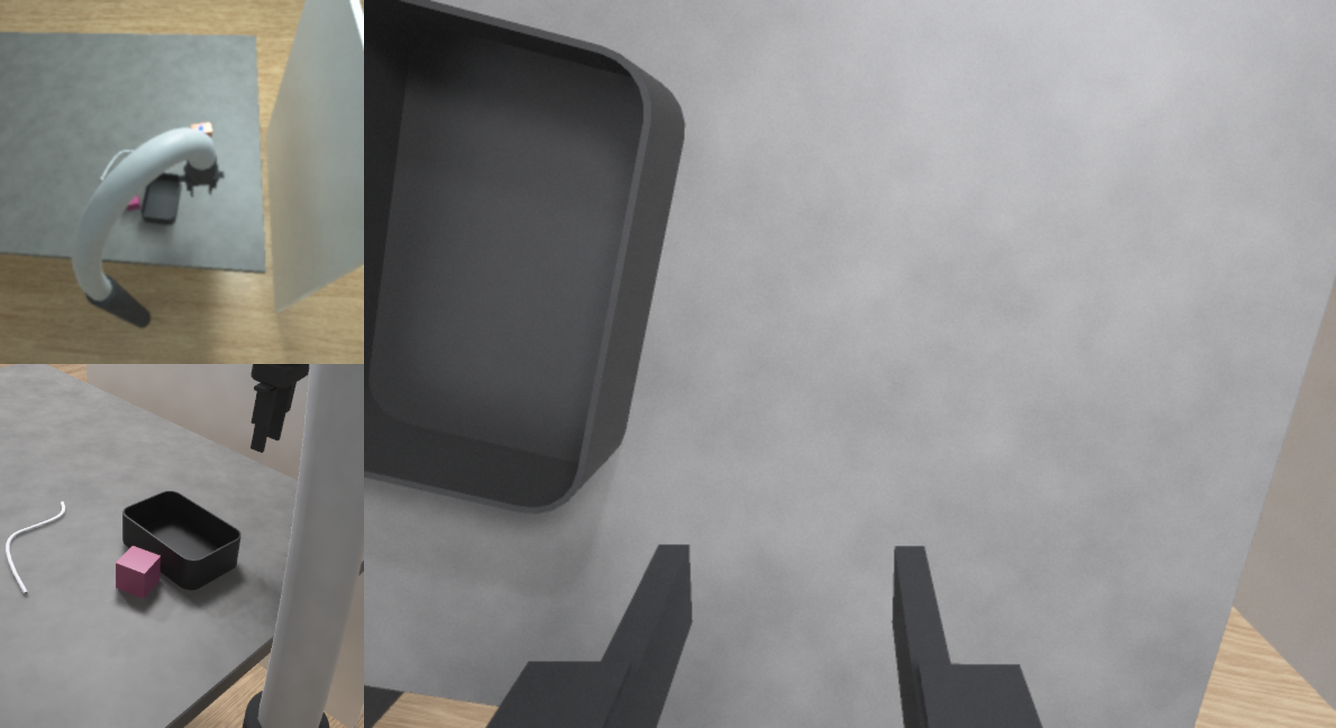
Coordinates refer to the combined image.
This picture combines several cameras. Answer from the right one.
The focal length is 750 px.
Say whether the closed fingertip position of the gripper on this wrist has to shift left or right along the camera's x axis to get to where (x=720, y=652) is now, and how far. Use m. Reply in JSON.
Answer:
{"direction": "left", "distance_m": 0.046}

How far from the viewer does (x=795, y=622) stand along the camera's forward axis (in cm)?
34.1

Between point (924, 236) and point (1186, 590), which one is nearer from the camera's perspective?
point (924, 236)

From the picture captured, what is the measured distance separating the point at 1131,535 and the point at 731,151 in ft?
0.784

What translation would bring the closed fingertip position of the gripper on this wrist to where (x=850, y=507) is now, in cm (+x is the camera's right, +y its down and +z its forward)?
(1.3, 1.4, 16.2)

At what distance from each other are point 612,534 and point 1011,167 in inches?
9.11

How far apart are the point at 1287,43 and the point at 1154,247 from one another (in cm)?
9.1

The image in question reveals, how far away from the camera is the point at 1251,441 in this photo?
1.069 ft

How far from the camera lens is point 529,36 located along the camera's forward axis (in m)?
0.248

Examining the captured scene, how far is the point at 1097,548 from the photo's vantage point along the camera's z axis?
33.5 cm

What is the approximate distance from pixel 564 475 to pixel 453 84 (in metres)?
0.159

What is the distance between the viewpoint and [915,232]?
12.08 inches

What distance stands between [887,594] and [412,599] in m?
0.213

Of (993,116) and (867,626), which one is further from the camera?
(867,626)

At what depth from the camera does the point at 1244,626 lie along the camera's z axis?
1164 mm

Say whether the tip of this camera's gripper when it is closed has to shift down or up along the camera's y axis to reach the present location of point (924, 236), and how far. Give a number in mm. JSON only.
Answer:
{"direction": "up", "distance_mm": 102}

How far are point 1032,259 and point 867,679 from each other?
0.667ft

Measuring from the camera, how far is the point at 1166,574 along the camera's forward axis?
0.338m

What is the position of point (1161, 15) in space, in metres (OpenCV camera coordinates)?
(0.121, -0.135, 0.291)

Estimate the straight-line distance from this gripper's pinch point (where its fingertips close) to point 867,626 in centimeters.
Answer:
18.8

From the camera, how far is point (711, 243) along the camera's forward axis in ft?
1.007

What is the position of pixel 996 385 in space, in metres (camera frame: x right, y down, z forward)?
(0.062, 0.009, 0.320)

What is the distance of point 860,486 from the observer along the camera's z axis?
0.328 m

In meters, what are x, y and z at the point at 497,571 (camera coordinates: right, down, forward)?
(-0.157, 0.092, 0.335)
